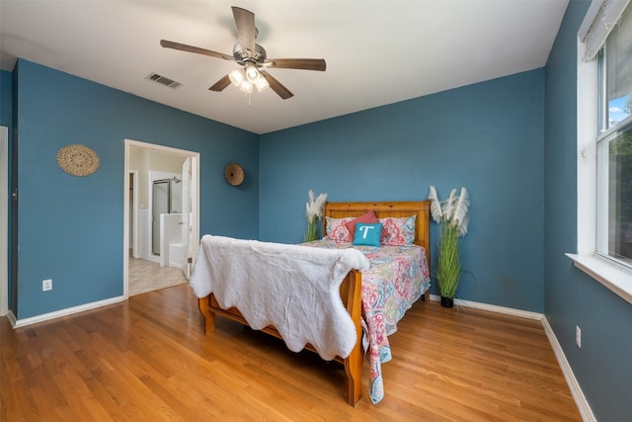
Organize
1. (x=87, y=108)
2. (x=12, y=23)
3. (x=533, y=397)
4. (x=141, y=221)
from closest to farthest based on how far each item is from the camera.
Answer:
(x=533, y=397)
(x=12, y=23)
(x=87, y=108)
(x=141, y=221)

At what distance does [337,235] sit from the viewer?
11.5ft

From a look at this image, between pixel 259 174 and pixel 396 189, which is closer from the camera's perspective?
pixel 396 189

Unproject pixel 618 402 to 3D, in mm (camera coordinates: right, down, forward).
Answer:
(1260, 798, 1053)

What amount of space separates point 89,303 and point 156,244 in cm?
290

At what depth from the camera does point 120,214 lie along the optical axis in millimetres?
3123

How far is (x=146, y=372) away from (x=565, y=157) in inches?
132

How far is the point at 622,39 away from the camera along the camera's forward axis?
127cm

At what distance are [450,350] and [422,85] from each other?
277 centimetres

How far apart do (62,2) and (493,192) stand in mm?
4112

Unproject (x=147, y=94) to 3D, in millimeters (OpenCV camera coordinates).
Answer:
(-2137, -1479, 3209)

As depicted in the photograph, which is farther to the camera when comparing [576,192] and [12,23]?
[12,23]

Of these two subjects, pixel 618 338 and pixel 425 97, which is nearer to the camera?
pixel 618 338

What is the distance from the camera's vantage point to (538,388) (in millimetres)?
1572

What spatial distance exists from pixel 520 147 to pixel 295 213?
3210mm

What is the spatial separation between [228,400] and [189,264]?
288cm

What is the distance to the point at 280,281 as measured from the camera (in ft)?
5.60

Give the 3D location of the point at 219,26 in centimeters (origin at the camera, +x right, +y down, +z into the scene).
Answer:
(-76, -145, 199)

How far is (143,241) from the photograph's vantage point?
5738 millimetres

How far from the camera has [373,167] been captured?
3.66 metres

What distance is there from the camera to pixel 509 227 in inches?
108

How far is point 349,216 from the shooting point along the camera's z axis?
12.4ft

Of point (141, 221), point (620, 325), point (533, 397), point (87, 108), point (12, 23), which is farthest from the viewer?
point (141, 221)
